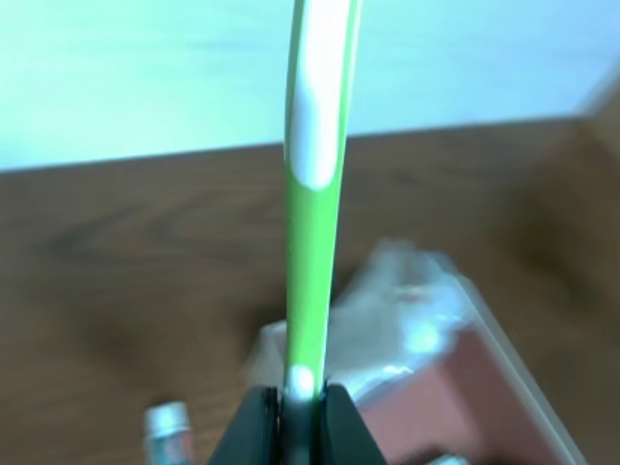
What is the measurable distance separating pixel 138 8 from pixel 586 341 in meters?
0.594

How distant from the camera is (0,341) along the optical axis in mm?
382

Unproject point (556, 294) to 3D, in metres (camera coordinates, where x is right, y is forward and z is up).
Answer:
(0.305, 0.617, -0.078)

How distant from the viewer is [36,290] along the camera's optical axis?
0.416m

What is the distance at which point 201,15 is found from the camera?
43.3cm

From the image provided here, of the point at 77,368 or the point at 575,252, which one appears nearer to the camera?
the point at 77,368

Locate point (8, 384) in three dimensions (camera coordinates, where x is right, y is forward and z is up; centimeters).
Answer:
(-23.6, 36.5, -11.9)

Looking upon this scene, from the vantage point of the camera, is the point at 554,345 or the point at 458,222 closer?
the point at 554,345

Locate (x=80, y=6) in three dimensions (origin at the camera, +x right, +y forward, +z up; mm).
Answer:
(-183, 380, 180)

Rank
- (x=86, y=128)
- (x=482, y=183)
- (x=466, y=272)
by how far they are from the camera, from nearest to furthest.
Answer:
(x=86, y=128), (x=466, y=272), (x=482, y=183)

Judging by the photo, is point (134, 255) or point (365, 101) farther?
point (365, 101)

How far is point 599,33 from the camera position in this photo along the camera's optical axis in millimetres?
751

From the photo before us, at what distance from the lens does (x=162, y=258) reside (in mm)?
475

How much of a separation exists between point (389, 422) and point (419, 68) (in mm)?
436

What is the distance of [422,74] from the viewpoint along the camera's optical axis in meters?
0.649

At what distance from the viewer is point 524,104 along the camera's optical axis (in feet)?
2.722

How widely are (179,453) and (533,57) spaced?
70.3cm

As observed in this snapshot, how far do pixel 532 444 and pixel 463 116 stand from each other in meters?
0.524

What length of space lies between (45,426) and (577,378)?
529mm

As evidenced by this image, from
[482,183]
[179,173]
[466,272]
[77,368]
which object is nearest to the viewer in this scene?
[77,368]

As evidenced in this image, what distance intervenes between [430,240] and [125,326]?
0.367 metres

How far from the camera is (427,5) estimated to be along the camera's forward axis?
0.553 m

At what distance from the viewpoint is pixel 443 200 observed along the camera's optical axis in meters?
0.660
